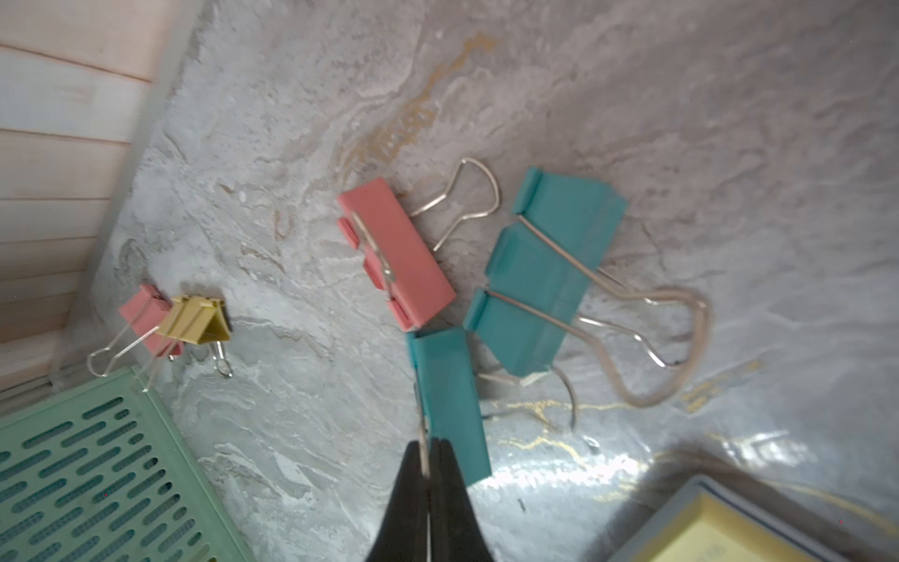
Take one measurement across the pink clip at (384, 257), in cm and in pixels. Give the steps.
Physical size ≈ 2.5 cm
Edges: (365, 270), (420, 236)
Size in pixels = √((420 − 365)² + (270 − 236)²) = 65 px
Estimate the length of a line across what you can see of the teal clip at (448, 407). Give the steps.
Physical size ≈ 2.1 cm
Edges: (424, 412), (479, 402)
Size in pixels = √((479 − 424)² + (412 − 402)²) = 56 px
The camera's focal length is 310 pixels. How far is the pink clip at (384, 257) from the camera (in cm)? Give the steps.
Depth = focal length × physical size ÷ size in pixels = 310 × 2.5 ÷ 65 = 11.9 cm
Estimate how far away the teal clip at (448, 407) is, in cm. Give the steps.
Depth = focal length × physical size ÷ size in pixels = 310 × 2.1 ÷ 56 = 11.6 cm
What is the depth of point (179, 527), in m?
0.268
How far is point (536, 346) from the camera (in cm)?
9.7
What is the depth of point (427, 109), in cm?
10.8
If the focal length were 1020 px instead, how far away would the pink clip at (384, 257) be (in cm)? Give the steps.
Depth = focal length × physical size ÷ size in pixels = 1020 × 2.5 ÷ 65 = 39.2 cm
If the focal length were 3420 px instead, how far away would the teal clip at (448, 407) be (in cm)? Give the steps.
Depth = focal length × physical size ÷ size in pixels = 3420 × 2.1 ÷ 56 = 128.2 cm
